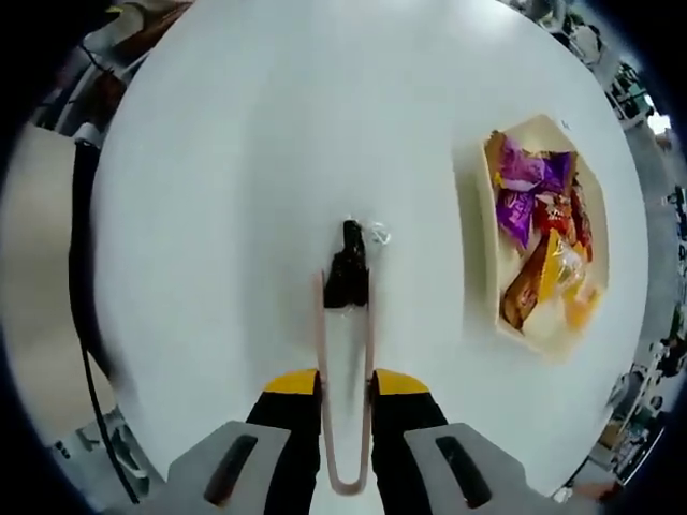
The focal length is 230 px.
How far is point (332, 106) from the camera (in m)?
0.133
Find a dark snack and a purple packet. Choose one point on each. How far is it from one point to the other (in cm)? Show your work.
Dark snack: at (347, 287), depth ≈ 13.0 cm
Purple packet: at (516, 204), depth ≈ 11.7 cm
Offset in the image plane ≈ 12.5 cm
Depth offset = 13.0 − 11.7 = 1.3 cm
Straight-line distance = √(offset in the image plane² + depth offset²) = √(12.5² + 1.3²) = 12.6 cm
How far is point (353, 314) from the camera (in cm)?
13.7
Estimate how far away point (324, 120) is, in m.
0.133
